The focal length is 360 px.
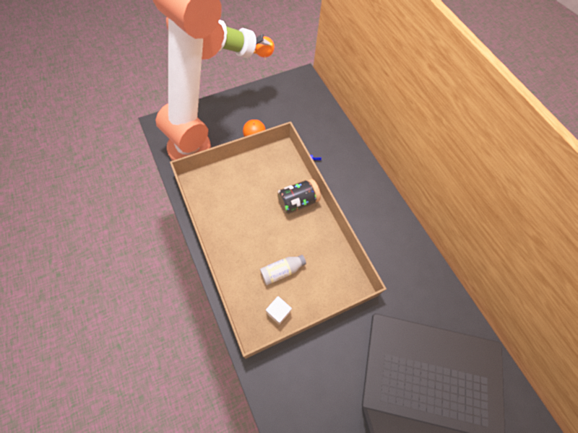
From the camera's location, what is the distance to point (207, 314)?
185.0 centimetres

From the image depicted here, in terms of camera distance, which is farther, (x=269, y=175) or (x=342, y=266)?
(x=269, y=175)

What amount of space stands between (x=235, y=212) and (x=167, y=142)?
35.3 cm

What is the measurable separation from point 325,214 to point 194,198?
0.41m

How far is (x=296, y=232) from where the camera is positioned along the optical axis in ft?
3.52

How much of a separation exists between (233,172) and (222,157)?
0.06 m

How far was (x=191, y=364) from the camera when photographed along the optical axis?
1.75 m

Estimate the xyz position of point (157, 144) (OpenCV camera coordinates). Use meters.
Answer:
(-0.436, -0.239, 1.188)

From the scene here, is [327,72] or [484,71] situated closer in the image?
[484,71]

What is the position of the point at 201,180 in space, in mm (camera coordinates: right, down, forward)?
(-278, -113, 1133)

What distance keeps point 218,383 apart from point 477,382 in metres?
1.21

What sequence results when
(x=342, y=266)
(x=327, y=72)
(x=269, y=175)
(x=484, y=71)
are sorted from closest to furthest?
1. (x=484, y=71)
2. (x=342, y=266)
3. (x=269, y=175)
4. (x=327, y=72)

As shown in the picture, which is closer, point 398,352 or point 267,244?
point 398,352

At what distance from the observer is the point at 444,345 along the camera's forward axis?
3.092 feet

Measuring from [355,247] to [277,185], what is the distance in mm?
313

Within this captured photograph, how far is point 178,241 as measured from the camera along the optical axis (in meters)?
2.01

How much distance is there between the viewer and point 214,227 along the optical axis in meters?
1.07

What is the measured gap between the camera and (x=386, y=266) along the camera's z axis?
104.1cm

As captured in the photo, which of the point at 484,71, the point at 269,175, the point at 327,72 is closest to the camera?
the point at 484,71

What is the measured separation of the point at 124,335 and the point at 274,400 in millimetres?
1209

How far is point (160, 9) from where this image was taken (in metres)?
0.81

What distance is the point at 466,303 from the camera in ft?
3.30

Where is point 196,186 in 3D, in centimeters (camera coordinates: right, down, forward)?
(-29.2, -9.4, 112.3)
